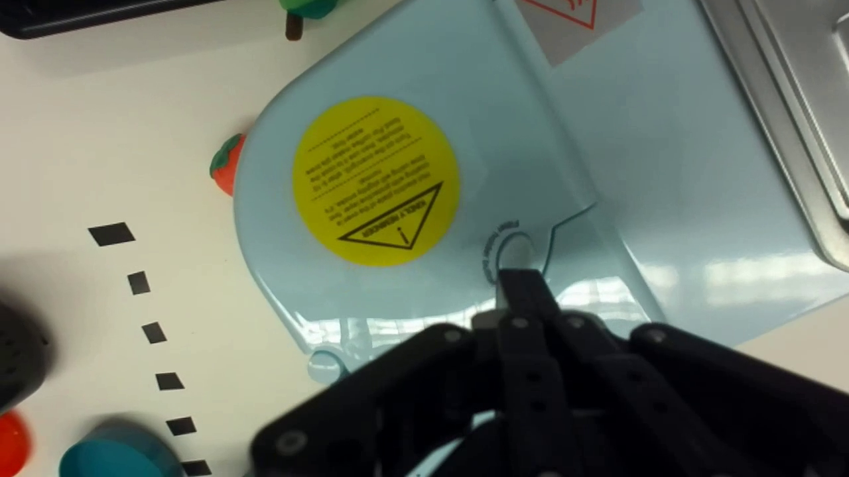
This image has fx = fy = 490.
- In this image, is the sticker narrower than 1.6 in?
- nope
- Say the depth of the button. I need it in inches.
- 7.2 in
- How far is the button near x=517, y=250 away from the sticker near x=376, y=180? I need it in inches.
- 2.3 in
